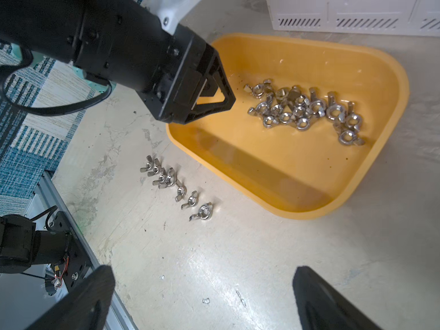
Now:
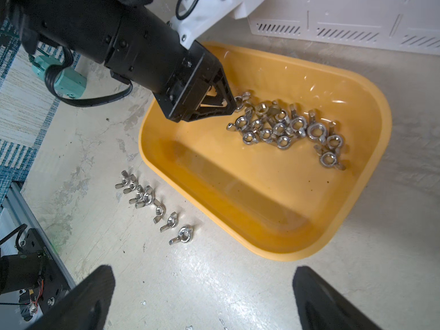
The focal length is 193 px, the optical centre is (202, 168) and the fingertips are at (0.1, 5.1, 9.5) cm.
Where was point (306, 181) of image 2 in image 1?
[324, 159]
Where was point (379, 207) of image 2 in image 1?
[398, 180]
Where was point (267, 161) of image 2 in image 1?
[287, 142]
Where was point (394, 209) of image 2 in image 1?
[414, 181]
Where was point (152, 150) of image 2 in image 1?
[178, 134]
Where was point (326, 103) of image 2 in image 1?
[344, 85]
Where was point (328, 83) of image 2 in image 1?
[343, 64]
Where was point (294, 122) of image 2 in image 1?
[313, 105]
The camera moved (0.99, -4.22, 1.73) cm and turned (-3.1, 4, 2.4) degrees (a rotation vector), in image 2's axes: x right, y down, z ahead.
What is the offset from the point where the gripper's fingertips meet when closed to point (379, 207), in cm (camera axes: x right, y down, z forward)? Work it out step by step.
Match in image 1: (398, 180)
Lens distortion: small
Corrected for the turn = (398, 180) rotated by (3.1, -4, -2.4) degrees = (372, 162)
Parallax in y = 162 − 207 = -45 px
Pixels from centre = 162 − 168 = -6 px
Depth = (focal length × move down − pixels from centre × move ahead) / parallax = (193 × (-4.22) − (-6) × 1.73) / (-45) = (-814.46 − (-10.38)) / (-45) = -804.08 / (-45) = 17.9 cm
Right of the camera ≈ 16.4 cm
Down from the camera ≈ 3.4 cm
From the fingertips = (right, down, depth) − fingertips = (16.4, 3.4, 17.9) − (0.1, 5.1, 9.5) = (16.3, -1.7, 8.4) cm
Between the fingers? no
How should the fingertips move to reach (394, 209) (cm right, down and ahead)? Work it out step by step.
Match in image 1: (414, 181)
Lens distortion: small
Corrected for the turn = (414, 181) rotated by (3.1, -4, -2.4) degrees = (386, 162)
Parallax in y = 162 − 209 = -47 px
Pixels from centre = 162 − 168 = -6 px
Depth = (focal length × move down − pixels from centre × move ahead) / parallax = (193 × (-4.22) − (-6) × 1.73) / (-47) = (-814.46 − (-10.38)) / (-47) = -804.08 / (-47) = 17.1 cm
Right of the camera ≈ 17.1 cm
Down from the camera ≈ 3.3 cm
From the fingertips = (right, down, depth) − fingertips = (17.1, 3.3, 17.1) − (0.1, 5.1, 9.5) = (17.0, -1.8, 7.6) cm
Between the fingers? no
